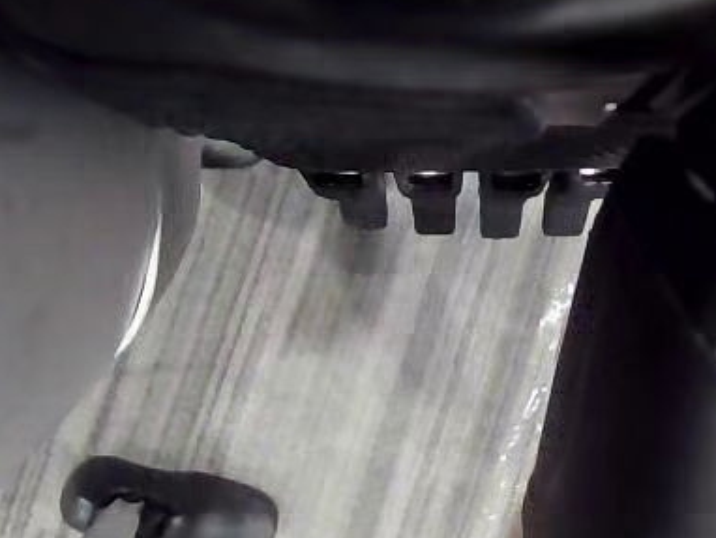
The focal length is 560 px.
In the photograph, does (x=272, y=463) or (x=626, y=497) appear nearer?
(x=626, y=497)

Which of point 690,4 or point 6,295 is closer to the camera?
point 690,4

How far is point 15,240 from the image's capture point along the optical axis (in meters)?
0.11

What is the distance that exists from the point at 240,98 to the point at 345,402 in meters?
0.58

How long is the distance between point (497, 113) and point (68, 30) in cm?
4.3

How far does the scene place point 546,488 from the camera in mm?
75

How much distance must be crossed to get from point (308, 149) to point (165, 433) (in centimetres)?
58.7

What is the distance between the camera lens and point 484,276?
615 millimetres

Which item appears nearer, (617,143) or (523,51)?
(523,51)

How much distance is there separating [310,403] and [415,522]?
0.617 ft

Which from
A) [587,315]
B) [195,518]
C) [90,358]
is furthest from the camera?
[195,518]

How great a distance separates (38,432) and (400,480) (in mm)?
551

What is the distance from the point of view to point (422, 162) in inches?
3.56

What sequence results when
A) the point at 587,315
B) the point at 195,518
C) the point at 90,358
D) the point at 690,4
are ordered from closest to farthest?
the point at 690,4 → the point at 587,315 → the point at 90,358 → the point at 195,518

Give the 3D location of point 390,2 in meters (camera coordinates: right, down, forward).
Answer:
(0.003, -0.023, 0.048)

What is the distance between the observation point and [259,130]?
0.08 m

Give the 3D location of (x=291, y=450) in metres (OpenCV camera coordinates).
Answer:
(-0.068, 0.194, 0.622)

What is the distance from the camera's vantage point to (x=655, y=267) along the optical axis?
48mm

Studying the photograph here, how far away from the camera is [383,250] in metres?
0.60

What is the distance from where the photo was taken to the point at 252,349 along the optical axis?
0.61m

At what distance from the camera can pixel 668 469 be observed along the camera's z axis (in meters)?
0.05

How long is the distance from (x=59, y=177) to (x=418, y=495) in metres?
0.61

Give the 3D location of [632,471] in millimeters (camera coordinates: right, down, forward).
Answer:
(27, 20, 51)
